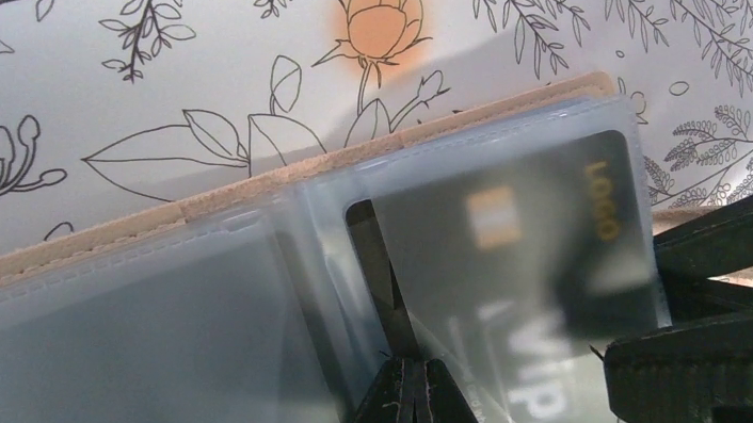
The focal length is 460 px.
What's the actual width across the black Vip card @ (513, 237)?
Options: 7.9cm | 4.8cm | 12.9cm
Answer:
4.8cm
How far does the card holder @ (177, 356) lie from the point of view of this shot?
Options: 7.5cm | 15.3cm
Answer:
7.5cm
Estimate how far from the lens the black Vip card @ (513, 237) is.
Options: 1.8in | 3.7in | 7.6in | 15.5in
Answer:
3.7in
